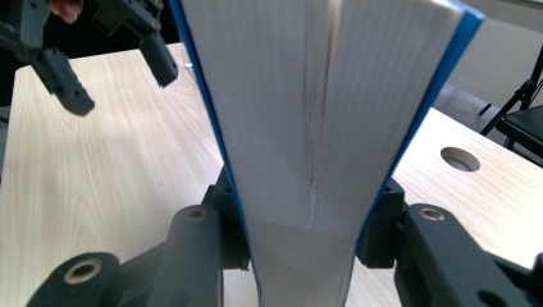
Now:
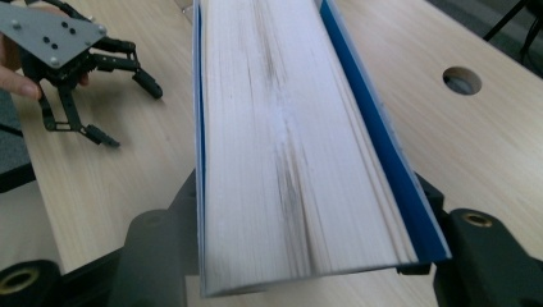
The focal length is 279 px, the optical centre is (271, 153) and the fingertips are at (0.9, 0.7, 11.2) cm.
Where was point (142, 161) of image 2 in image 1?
[126, 204]
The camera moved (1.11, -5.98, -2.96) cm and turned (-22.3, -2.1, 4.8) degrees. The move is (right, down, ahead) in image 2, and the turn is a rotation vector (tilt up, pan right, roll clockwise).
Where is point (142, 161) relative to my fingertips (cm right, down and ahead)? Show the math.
Match in image 1: (126, 204)
Lens distortion: small
Without the rotation = (126, 204) rotated by (22.3, 2.1, -4.8) degrees = (139, 106)
Disparity in y = 106 − 161 = -55 px
Pixels from centre = 106 − 153 = -47 px
Depth = (focal length × move down − pixels from centre × move ahead) / disparity = (279 × (-5.98) − (-47) × (-2.96)) / (-55) = (-1668.42 − 139.12) / (-55) = -1807.54 / (-55) = 32.9 cm
Right of the camera = (x − centre x) × depth / focal length = (142 − 271) × 32.9 / 279 = -15.2 cm
Down from the camera = (y − centre y) × depth / focal length = (161 − 153) × 32.9 / 279 = 0.9 cm
From the fingertips = (right, down, depth) − fingertips = (-15.2, 0.9, 32.9) − (0.9, 0.7, 11.2) = (-16.1, 0.2, 21.7) cm
Between the fingers? no
